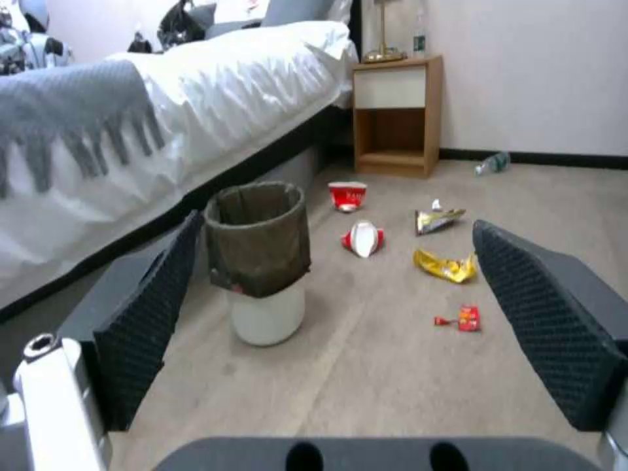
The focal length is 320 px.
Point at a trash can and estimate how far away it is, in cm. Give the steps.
Pixel: (269, 280)
Edges: (208, 269), (310, 259)
Apparent size = √((310 − 208)² + (269 − 259)²) = 102 px
Actual size ≈ 24.2 cm
Distance = focal length × actual size / apparent size = 320 × 24.2 / 102 = 75.9 cm
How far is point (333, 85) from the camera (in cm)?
147.0
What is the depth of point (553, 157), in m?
1.548
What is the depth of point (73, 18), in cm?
332.9
